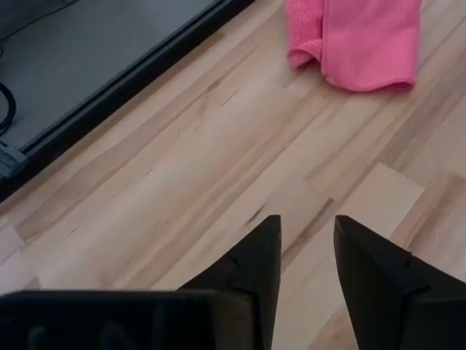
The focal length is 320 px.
**Teleop check: in the wrist view, should I jog up or down to line up with the pink cloth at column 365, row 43, and how far? (Unit: centimeters) A rough figure will do. Number only. Count down as positive.**
-7

**sideways move needed to align with the pink cloth? (Unit: centimeters) A rough figure will do. Number only. Count right as positive.**
+7

**Give me the depth of the pink cloth. (Unit: centimeters) A rough figure will do. Number only.**
31

